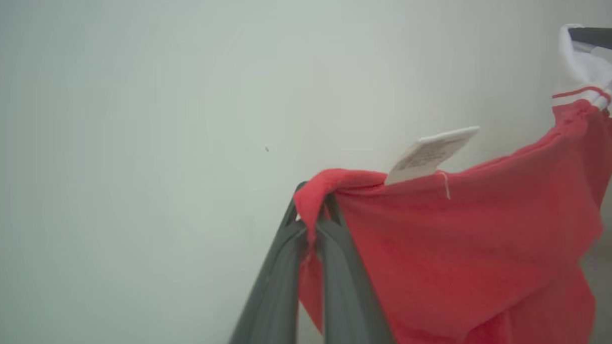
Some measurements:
distance pixel (161,116) to the pale wall seen at (138,141) (cm) = 5.3
distance from camera to the pale wall seen at (138,141) (cm) = 38.3
depth of pixel (156,198) (cm) = 40.0
pixel (217,263) distance from viewpoint (cm) = 44.5
distance between pixel (156,198) and pixel (260,49) (cm) = 31.6
estimated depth of pixel (320,59) (cm) = 46.1
